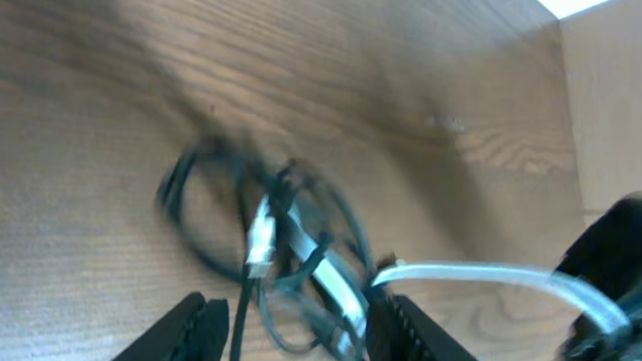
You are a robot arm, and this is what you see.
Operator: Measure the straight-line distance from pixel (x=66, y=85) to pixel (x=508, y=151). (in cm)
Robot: around 58.4 cm
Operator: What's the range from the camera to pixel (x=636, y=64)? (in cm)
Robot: around 79.0 cm
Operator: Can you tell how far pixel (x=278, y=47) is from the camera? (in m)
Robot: around 0.327 m
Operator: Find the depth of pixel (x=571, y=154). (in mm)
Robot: around 823 mm
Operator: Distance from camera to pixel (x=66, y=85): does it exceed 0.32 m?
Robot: no
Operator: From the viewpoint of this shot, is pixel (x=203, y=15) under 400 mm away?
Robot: yes
